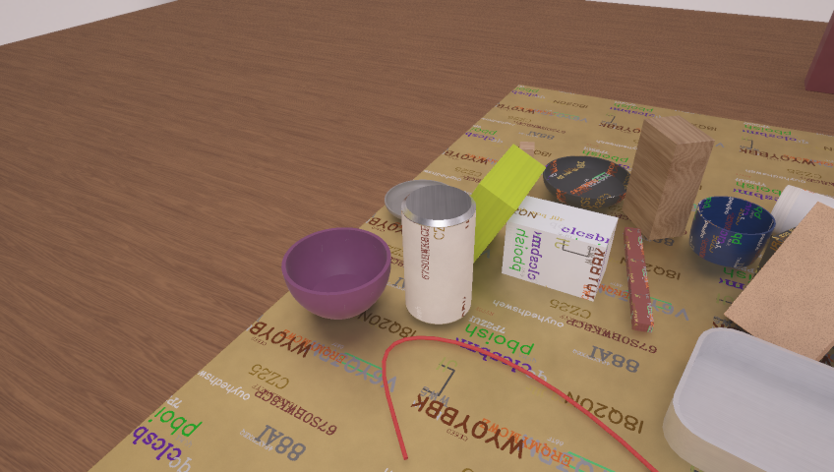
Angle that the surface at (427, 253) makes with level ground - 90 degrees
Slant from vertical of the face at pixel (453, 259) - 0 degrees
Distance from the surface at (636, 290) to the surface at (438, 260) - 21.7 cm
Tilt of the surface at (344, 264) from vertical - 33 degrees
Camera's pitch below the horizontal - 36 degrees
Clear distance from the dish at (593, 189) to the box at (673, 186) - 0.6 cm
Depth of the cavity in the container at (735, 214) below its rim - 4.3 cm
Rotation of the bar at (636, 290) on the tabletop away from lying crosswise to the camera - 75 degrees
